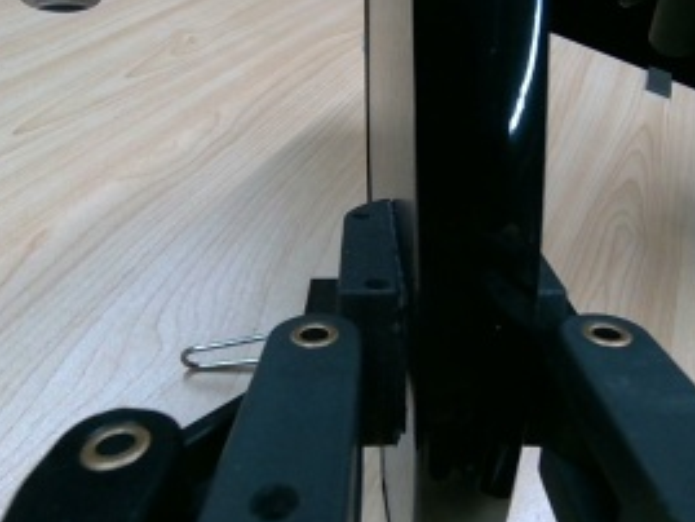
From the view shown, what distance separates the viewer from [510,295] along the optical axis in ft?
0.242

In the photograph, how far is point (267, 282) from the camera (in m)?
0.252

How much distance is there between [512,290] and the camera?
7.4 cm

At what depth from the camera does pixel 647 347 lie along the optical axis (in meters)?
0.071

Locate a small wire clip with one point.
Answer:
[223,352]

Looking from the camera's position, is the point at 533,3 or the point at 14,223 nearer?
the point at 533,3

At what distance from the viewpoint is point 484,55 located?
67 millimetres

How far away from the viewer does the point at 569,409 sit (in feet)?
0.225

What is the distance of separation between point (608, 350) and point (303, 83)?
32.7cm

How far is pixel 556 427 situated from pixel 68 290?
21.3cm

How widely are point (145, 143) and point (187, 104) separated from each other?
0.142ft

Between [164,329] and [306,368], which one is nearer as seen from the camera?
[306,368]

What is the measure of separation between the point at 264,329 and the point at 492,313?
17.0cm

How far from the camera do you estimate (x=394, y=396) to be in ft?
0.270

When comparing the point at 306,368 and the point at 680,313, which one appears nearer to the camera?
the point at 306,368

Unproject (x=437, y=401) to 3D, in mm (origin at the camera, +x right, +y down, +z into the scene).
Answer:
(13, 20, 77)

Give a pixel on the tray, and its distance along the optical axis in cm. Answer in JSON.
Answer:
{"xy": [474, 148], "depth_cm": 6.9}

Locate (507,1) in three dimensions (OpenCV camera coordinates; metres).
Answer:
(0.019, -0.031, 0.065)

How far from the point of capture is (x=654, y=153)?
37.8cm
